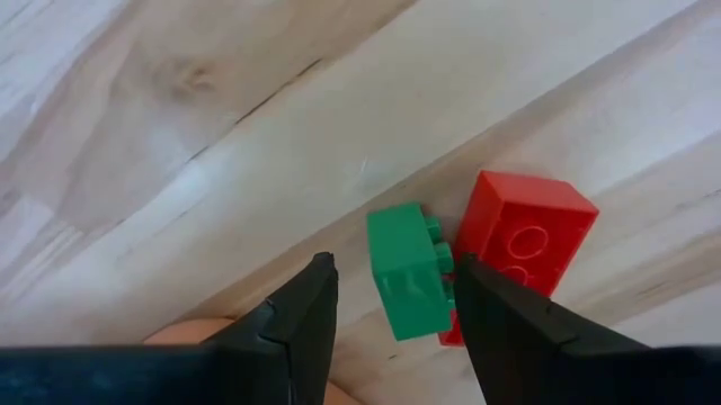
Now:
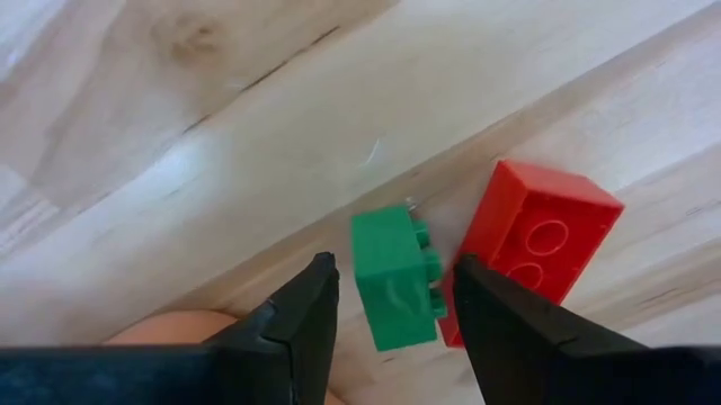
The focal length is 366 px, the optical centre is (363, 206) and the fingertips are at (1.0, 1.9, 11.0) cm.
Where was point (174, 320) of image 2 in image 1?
[190, 327]
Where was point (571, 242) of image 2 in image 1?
[551, 245]
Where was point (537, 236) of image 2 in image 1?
[519, 241]
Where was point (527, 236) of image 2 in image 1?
[509, 242]
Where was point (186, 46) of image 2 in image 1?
[184, 87]
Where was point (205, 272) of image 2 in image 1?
[218, 283]
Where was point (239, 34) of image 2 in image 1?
[232, 72]
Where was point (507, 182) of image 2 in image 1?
[486, 193]
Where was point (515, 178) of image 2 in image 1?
[492, 189]
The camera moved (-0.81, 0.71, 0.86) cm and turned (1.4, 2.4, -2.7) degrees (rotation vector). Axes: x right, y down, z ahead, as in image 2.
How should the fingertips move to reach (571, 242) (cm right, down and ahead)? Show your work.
In image 1: (551, 245)
Lens distortion: small
Corrected for the turn = (551, 245) rotated by (-1.4, -2.4, 2.7) degrees = (530, 262)
Parallax in x = 530 - 571 = -41 px
Pixels from centre = 530 - 363 = 167 px
Depth = (focal length * move right - pixels from centre * move ahead) / parallax = (366 * (-0.81) - 167 * 0.86) / (-41) = (-296.46 - 143.62) / (-41) = -440.08 / (-41) = 10.7 cm
Right of the camera = (x - centre x) * depth / focal length = (571 - 363) * 10.7 / 366 = 6.1 cm
Down from the camera = (y - centre y) * depth / focal length = (242 - 206) * 10.7 / 366 = 1.1 cm
From the fingertips = (right, down, depth) - fingertips = (6.1, 1.1, 10.7) - (1.0, 1.9, 11.0) = (5.1, -0.8, -0.3) cm
Is that point where the fingertips would close? no
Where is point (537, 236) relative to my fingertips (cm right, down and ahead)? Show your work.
In image 1: (519, 241)
Lens distortion: small
Corrected for the turn = (519, 241) rotated by (-1.4, -2.4, 2.7) degrees = (500, 256)
Parallax in x = 500 - 537 = -37 px
Pixels from centre = 500 - 363 = 137 px
Depth = (focal length * move right - pixels from centre * move ahead) / parallax = (366 * (-0.81) - 137 * 0.86) / (-37) = (-296.46 - 117.82) / (-37) = -414.28 / (-37) = 11.2 cm
Right of the camera = (x - centre x) * depth / focal length = (537 - 363) * 11.2 / 366 = 5.3 cm
Down from the camera = (y - centre y) * depth / focal length = (236 - 206) * 11.2 / 366 = 0.9 cm
From the fingertips = (right, down, depth) - fingertips = (5.3, 0.9, 11.2) - (1.0, 1.9, 11.0) = (4.3, -1.0, 0.2) cm
Is that point where the fingertips would close? maybe
